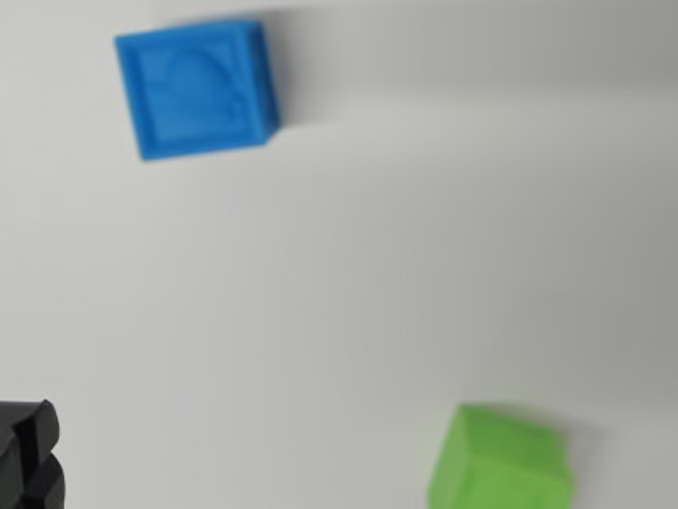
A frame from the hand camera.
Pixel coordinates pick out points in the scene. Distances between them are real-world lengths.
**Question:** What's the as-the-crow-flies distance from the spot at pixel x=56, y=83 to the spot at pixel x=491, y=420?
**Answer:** about 10.7 inches

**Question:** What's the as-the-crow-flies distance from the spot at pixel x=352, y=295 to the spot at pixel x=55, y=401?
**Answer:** about 6.5 inches

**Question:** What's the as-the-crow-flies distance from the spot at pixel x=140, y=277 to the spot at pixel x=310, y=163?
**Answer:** about 4.1 inches

